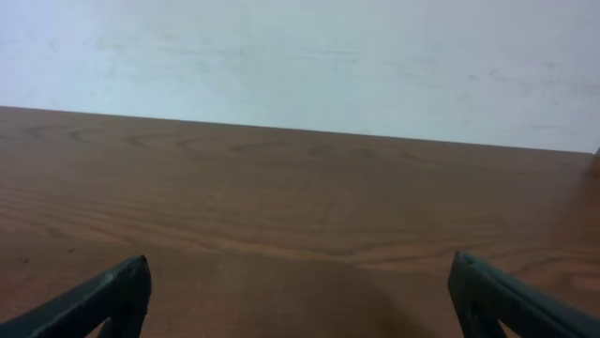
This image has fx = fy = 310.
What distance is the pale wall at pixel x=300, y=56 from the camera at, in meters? 0.550 m.
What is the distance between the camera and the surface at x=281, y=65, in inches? 22.0 in.
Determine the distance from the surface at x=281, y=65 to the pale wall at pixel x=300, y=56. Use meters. 0.038 m.
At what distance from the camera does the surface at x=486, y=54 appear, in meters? 0.525 m.
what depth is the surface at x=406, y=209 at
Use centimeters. 40.9 cm.
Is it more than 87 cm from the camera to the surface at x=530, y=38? No.
